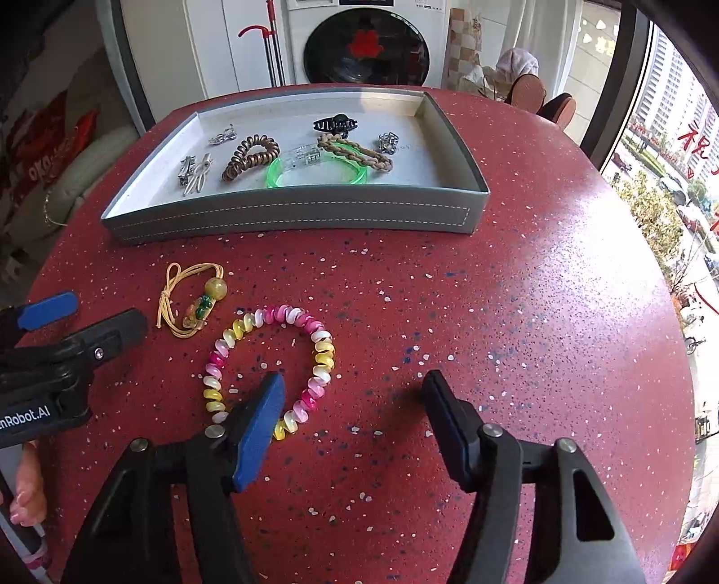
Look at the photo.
Locate a grey tray and estimate the distance from the camera (millimeters).
Answer: column 292, row 210, 157 mm
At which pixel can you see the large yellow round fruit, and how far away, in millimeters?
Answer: not in view
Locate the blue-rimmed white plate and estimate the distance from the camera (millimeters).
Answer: can't see any blue-rimmed white plate
